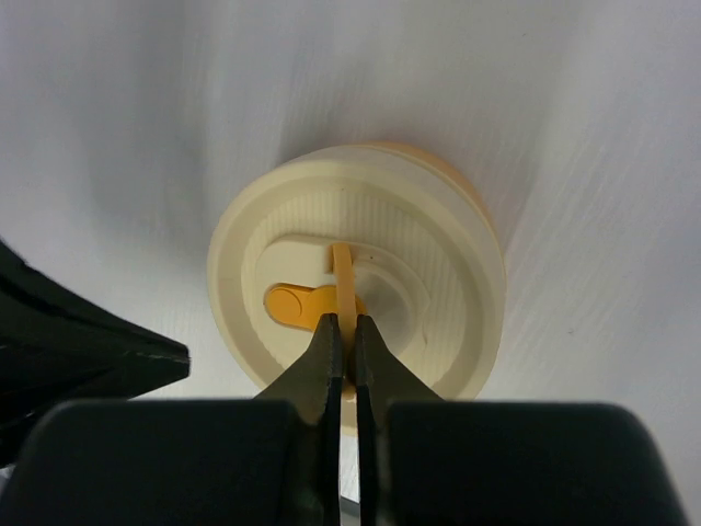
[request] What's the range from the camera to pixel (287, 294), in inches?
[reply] Approx. 6.3 in.
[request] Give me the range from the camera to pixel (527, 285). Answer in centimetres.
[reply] Approx. 20.4 cm.
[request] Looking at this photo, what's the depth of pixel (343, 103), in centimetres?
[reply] Approx. 19.6 cm.
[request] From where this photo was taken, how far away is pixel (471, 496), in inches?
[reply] Approx. 1.2 in.
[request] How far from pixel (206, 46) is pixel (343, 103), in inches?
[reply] Approx. 2.8 in.
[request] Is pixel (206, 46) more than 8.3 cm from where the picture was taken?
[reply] Yep.
